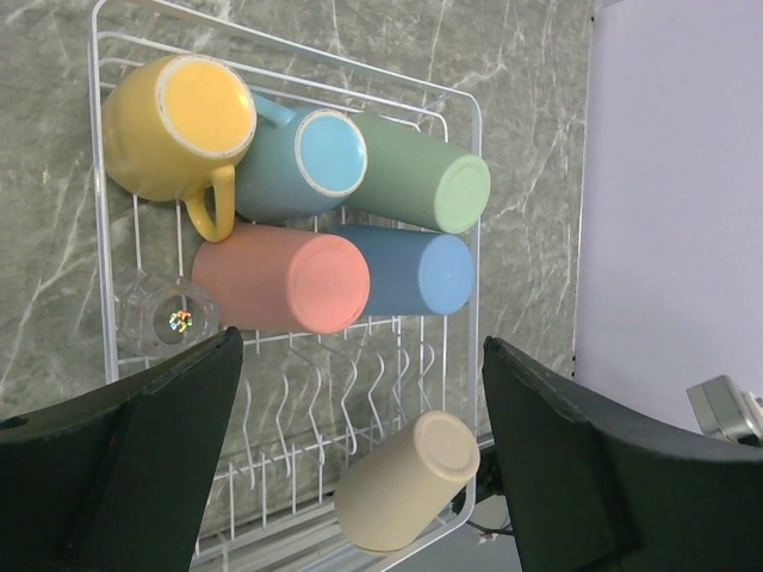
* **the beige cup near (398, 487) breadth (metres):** 0.071
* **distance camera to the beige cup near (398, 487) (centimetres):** 36.6
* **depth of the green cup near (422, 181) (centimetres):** 33.4
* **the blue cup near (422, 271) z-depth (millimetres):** 332
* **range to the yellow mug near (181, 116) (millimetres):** 246
